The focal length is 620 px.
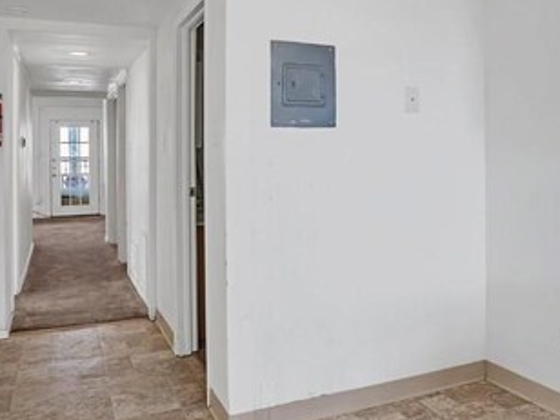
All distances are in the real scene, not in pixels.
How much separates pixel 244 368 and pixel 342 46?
5.24 feet

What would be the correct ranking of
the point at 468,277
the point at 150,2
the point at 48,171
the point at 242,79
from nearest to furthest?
the point at 242,79, the point at 468,277, the point at 150,2, the point at 48,171

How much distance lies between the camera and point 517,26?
302cm

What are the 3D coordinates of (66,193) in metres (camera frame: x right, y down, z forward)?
(-4.05, -0.37, 12.76)

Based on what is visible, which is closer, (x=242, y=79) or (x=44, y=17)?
(x=242, y=79)

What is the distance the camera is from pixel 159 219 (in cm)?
485

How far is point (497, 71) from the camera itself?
10.5 feet

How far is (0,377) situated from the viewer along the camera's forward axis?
12.9 feet

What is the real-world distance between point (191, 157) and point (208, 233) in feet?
3.03

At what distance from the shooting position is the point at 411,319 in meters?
3.28

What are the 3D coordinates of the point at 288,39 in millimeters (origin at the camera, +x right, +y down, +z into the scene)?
(41, -819, 2935)

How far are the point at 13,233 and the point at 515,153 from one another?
407cm

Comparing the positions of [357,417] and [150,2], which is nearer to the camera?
[357,417]

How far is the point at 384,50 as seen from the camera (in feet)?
10.2

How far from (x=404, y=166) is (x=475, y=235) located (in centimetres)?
60

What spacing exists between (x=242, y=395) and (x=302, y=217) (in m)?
0.85

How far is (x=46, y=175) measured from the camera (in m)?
12.5

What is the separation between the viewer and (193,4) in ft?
11.5

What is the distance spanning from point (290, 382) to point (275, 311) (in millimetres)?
345

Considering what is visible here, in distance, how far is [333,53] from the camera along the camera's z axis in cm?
302

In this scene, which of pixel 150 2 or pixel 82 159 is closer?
pixel 150 2

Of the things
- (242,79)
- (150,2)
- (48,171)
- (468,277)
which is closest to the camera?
(242,79)

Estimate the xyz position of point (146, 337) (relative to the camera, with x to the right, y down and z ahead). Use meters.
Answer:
(-0.91, 0.87, 4.66)
